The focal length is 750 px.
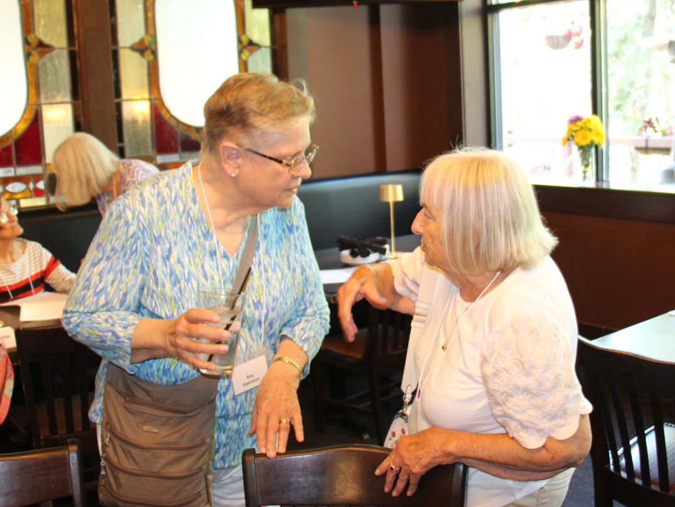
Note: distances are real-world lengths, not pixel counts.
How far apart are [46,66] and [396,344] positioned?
9.78ft

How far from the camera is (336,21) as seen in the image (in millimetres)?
5950

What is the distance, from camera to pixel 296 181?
67.7 inches

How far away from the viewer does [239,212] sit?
1.75m

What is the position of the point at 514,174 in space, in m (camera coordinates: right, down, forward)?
(0.37, -0.17, 1.56)

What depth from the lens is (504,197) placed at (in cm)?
153

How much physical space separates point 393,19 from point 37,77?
110 inches

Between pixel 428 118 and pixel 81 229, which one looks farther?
pixel 428 118

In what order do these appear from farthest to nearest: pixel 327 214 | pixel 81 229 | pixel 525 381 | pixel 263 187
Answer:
pixel 327 214
pixel 81 229
pixel 263 187
pixel 525 381

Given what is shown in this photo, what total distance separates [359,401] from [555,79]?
2871mm

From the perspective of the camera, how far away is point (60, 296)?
12.2 feet

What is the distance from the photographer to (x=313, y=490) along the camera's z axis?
1511 millimetres

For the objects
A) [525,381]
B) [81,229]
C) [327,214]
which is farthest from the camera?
[327,214]

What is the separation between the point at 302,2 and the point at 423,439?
446 centimetres

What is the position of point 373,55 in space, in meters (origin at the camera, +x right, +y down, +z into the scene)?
(0.30, -1.63, 6.16)

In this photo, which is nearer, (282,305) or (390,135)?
(282,305)

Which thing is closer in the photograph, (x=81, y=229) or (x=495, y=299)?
(x=495, y=299)

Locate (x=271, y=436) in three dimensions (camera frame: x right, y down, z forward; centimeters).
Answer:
(-13, 37, 154)

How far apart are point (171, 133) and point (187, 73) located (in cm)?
45

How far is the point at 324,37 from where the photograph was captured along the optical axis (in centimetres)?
591

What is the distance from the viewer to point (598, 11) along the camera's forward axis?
5.07 metres

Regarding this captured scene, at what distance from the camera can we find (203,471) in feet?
5.39

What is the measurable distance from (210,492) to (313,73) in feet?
15.2
